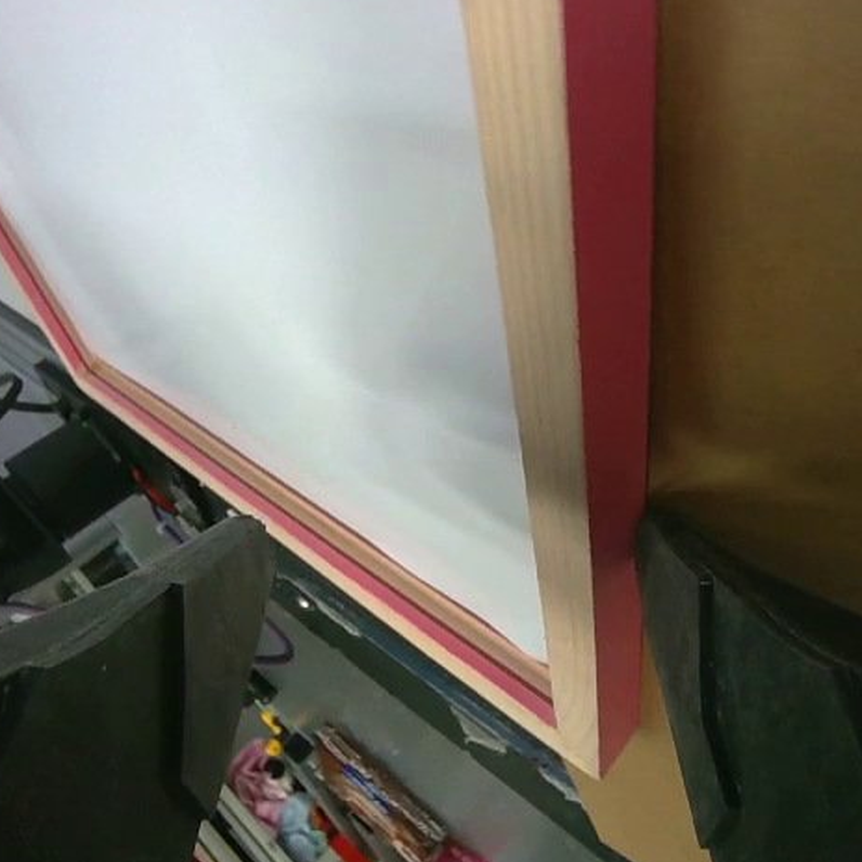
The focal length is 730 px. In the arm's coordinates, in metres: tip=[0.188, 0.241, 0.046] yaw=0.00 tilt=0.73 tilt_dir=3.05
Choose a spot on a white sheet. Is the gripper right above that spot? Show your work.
White sheet: pixel (236, 169)
Where the gripper would land: (529, 459)
Offset right in the image ≈ -0.091 m
Offset up in the image ≈ 0.039 m
Image right, in the arm's axes = (cos(yaw), sin(yaw)) = (cos(0.00), sin(0.00)) = (1.000, 0.000)
Image up, in the arm's axes = (-sin(yaw), cos(yaw)) = (0.000, 1.000)
Move = offset right * image right + offset up * image up = -0.091 * (1.000, 0.000) + 0.039 * (0.000, 1.000) = (-0.091, 0.039) m
New position = tip + move = (0.188, 0.241) + (-0.091, 0.039) = (0.097, 0.280) m
Distance to move = sqrt((-0.091)^2 + 0.039^2) = 0.099 m
Lined up (within 0.02 m)? 0.099 >= 0.02, so no
